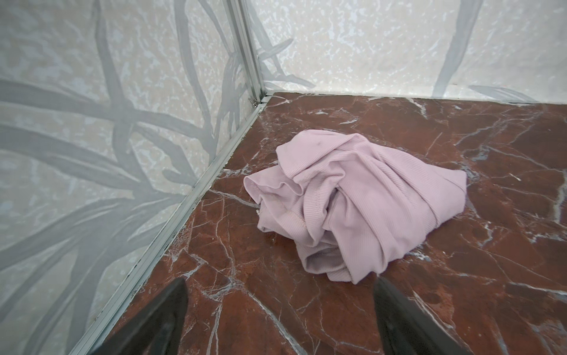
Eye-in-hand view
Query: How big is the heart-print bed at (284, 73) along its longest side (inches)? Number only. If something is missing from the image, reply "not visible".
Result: not visible
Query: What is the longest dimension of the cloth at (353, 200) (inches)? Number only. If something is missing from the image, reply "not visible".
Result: 8.6
